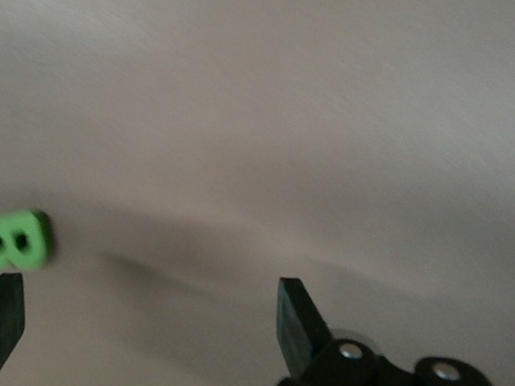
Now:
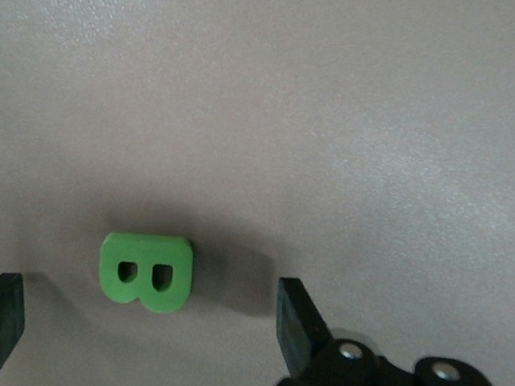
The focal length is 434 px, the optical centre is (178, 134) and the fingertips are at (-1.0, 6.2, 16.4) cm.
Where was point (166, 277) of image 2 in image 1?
[25, 240]
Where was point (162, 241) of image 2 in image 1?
[14, 215]
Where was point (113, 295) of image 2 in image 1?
out of view
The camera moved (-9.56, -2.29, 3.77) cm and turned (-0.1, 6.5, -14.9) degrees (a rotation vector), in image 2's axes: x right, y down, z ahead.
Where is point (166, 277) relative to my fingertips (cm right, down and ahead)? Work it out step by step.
Same point in image 1: (25, 240)
Lens distortion: small
With the camera's turn undone = (25, 240) rotated by (0.1, -6.5, 14.9) degrees = (-56, 193)
Shift in x = -56 - 166 = -222 px
Pixels from centre = -56 - 178 = -234 px
Depth = (focal length * move right - pixels from centre * move ahead) / shift = (434 * (-9.56) - (-234) * 3.77) / (-222) = (-4149.04 - (-882.18)) / (-222) = -3266.86 / (-222) = 14.7 cm
Right of the camera = (x - centre x) * depth / focal length = (166 - 178) * 14.7 / 434 = -0.4 cm
Down from the camera = (y - centre y) * depth / focal length = (277 - 134) * 14.7 / 434 = 4.8 cm
From the fingertips = (right, down, depth) - fingertips = (-0.4, 4.8, 14.7) - (-1.0, 6.2, 16.4) = (0.6, -1.4, -1.7) cm
Between the fingers? maybe
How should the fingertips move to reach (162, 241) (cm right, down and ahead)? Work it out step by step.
Same point in image 1: (14, 215)
Lens distortion: small
With the camera's turn undone = (14, 215) rotated by (0.1, -6.5, 14.9) degrees = (-61, 165)
Shift in x = -61 - 162 = -223 px
Pixels from centre = -61 - 178 = -239 px
Depth = (focal length * move right - pixels from centre * move ahead) / shift = (434 * (-9.56) - (-239) * 3.77) / (-223) = (-4149.04 - (-901.03)) / (-223) = -3248.01 / (-223) = 14.6 cm
Right of the camera = (x - centre x) * depth / focal length = (162 - 178) * 14.6 / 434 = -0.5 cm
Down from the camera = (y - centre y) * depth / focal length = (241 - 134) * 14.6 / 434 = 3.6 cm
From the fingertips = (right, down, depth) - fingertips = (-0.5, 3.6, 14.6) - (-1.0, 6.2, 16.4) = (0.5, -2.6, -1.8) cm
Between the fingers? no
